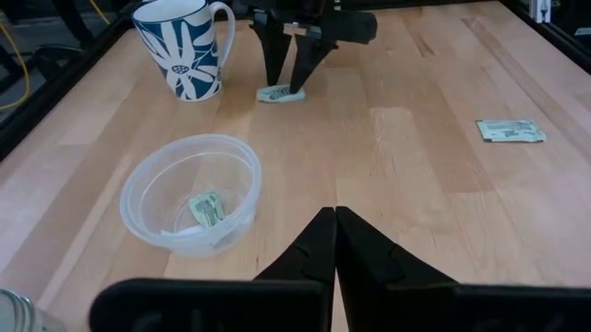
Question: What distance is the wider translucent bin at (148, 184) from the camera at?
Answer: 25cm

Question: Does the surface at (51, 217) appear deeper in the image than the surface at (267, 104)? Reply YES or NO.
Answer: NO

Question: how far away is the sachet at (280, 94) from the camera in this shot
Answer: 38cm

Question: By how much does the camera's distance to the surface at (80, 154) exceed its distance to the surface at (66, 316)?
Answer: 12cm

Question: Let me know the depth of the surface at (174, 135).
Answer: 35cm

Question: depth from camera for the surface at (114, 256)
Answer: 24cm

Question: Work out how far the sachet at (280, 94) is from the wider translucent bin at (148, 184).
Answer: 20cm

